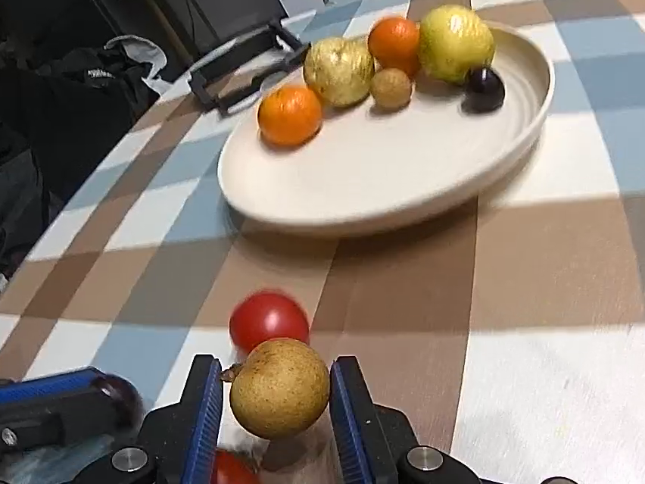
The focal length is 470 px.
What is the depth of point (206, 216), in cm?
29.8
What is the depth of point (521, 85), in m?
0.222
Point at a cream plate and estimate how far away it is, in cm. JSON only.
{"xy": [372, 170], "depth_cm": 24.2}
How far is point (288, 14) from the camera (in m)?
1.729
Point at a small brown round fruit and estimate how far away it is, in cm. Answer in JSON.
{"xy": [279, 389], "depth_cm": 11.4}
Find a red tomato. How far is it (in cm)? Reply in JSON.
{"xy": [266, 314], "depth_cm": 17.2}
